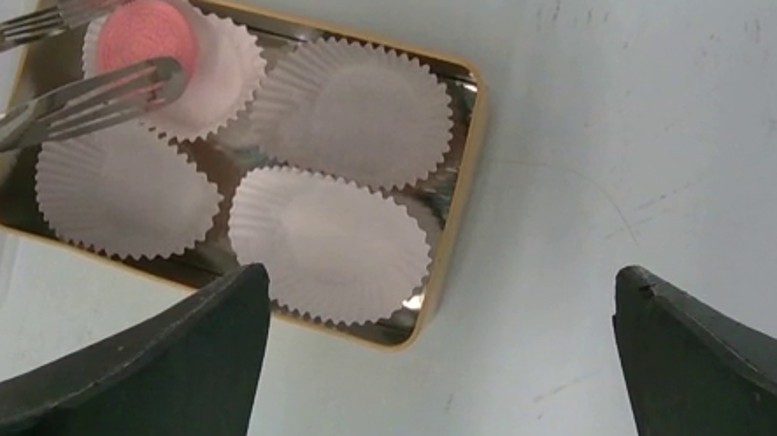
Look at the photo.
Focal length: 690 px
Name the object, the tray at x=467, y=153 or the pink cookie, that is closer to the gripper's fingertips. the tray
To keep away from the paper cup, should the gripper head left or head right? right
